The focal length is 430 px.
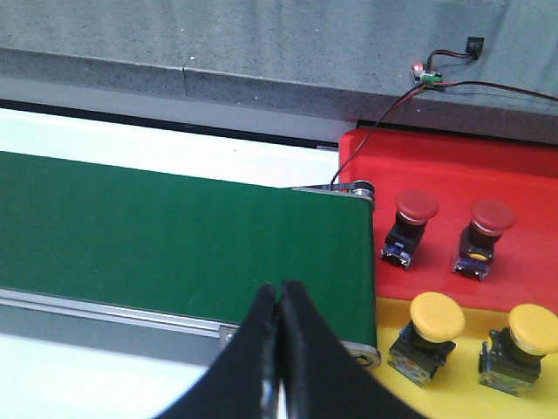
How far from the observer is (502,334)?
12.85 inches

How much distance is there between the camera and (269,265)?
0.34 meters

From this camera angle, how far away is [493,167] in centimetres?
54.4

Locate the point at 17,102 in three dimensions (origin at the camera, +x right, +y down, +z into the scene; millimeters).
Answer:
(-362, -136, 607)

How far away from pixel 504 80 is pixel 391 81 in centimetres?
14.3

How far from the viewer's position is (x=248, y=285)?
32.8 centimetres

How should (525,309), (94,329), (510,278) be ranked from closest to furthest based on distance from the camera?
(525,309) → (94,329) → (510,278)

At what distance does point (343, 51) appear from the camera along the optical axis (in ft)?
1.89

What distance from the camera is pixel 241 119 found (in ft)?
1.87

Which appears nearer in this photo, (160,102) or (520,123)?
(520,123)

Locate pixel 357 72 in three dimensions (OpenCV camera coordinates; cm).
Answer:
(10.0, -15.6, 53.2)

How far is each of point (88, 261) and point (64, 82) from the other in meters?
0.32

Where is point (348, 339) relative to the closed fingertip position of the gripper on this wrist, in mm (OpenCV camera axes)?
(47, 65, 182)

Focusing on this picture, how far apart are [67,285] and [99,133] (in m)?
0.32

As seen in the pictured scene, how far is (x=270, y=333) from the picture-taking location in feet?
0.28

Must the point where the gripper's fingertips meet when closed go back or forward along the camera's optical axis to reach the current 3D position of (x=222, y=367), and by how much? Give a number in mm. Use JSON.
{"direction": "back", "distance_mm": 42}

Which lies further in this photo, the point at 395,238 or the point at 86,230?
the point at 395,238

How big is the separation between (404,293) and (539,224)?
0.22 m

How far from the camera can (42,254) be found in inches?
13.34

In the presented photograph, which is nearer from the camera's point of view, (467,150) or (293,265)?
(293,265)

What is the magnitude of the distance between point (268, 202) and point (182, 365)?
6.09 inches

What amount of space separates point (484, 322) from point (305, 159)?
283 mm

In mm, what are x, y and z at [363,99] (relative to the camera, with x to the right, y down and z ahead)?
(102, -117, 507)

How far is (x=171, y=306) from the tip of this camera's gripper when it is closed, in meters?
0.21

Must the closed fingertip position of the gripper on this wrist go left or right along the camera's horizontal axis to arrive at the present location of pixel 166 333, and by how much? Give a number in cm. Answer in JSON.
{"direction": "left", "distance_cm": 8.8}

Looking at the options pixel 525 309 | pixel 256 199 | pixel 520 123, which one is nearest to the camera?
pixel 525 309

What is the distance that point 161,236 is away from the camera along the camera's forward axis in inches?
14.09
